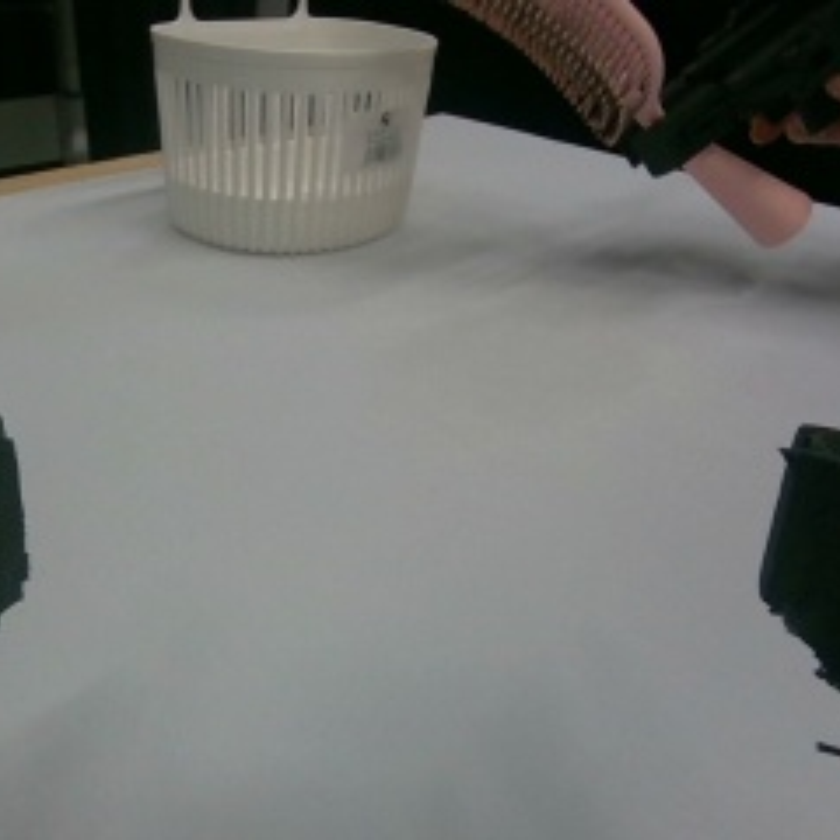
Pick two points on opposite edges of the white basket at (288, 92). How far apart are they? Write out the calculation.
True size ≈ 13.5 cm
Edges: (162, 126), (418, 126)
Size in the image = 418 - 162 = 256 px
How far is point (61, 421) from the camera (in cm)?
26.8
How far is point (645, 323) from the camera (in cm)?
36.6
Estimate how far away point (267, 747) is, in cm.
16.8
